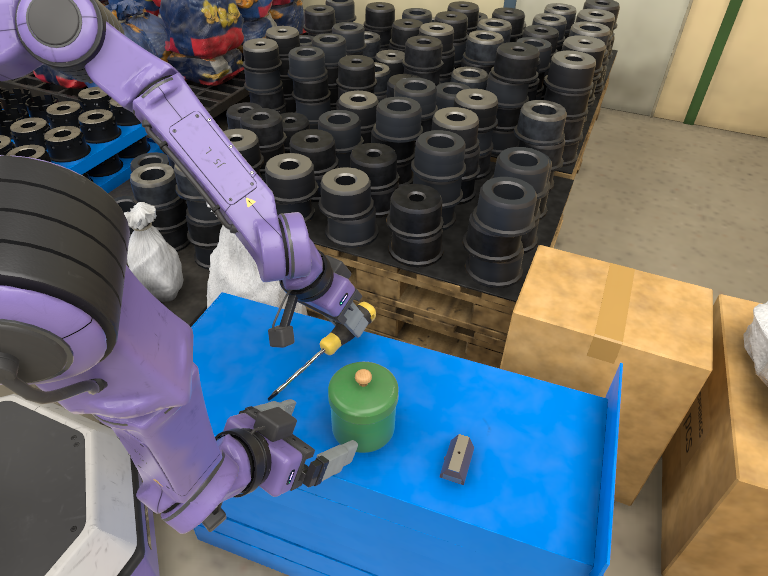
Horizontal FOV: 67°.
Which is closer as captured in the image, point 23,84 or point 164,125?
point 164,125

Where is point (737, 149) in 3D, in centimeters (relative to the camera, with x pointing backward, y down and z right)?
(-224.0, -53.2, 135.8)

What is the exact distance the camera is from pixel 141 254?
51.63 inches

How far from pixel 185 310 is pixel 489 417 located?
0.836 metres

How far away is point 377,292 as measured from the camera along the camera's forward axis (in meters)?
1.350

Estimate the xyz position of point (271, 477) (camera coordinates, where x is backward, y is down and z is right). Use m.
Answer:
(-0.621, 0.202, -0.120)

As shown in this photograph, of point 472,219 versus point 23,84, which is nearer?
point 472,219

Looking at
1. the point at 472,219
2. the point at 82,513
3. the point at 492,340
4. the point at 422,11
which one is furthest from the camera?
the point at 422,11

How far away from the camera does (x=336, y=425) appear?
2.480ft

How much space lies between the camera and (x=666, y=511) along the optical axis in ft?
3.557

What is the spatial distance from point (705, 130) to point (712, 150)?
17.5cm

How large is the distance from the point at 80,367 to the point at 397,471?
532 mm

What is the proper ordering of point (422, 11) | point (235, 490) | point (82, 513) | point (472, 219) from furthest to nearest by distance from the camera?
1. point (422, 11)
2. point (472, 219)
3. point (82, 513)
4. point (235, 490)

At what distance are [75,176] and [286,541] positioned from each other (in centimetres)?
79.4

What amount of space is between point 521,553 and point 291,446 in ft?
1.018

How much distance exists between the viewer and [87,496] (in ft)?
2.775

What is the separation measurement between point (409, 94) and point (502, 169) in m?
0.395

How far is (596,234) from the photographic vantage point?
179.6 centimetres

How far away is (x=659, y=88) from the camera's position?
2.361 meters

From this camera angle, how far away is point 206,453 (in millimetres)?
483

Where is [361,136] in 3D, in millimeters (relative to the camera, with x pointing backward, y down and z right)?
(-1553, -403, -60)

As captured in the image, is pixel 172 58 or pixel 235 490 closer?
pixel 235 490

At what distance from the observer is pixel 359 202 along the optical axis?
1258mm
